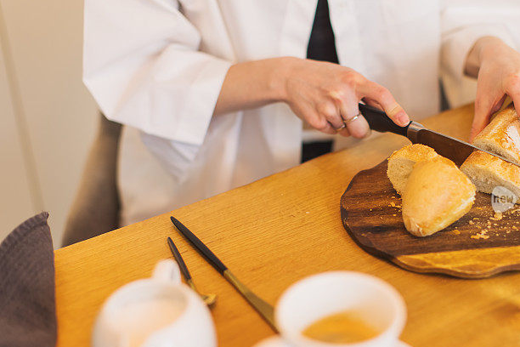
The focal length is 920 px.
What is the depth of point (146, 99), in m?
1.07
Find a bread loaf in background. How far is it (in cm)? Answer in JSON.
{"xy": [508, 123], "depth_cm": 97.4}
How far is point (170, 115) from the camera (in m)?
1.07
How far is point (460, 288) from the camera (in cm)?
82.4
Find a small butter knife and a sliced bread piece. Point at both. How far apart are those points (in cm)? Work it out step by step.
Small butter knife: pixel (228, 275), depth ≈ 83.6 cm
Sliced bread piece: pixel (500, 177), depth ≈ 91.1 cm
Difference in the image plane ≈ 27.6 cm
Depth difference = 91.1 - 83.6 = 7.5 cm
Straight-line distance = √(difference in the image plane² + depth difference²) = √(27.6² + 7.5²) = 28.6 cm
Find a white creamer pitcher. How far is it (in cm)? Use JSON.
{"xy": [155, 338], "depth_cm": 67.6}
